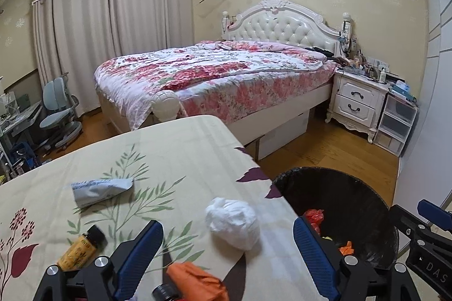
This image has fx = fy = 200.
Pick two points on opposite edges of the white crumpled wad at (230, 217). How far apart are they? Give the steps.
Actual span ≈ 5.9 cm
Opposite edges: (210, 204), (259, 238)
Span in the image = √((259 − 210)² + (238 − 204)²) = 60 px
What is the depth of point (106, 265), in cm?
6.3
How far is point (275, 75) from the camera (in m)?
0.924
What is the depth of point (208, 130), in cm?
36.7
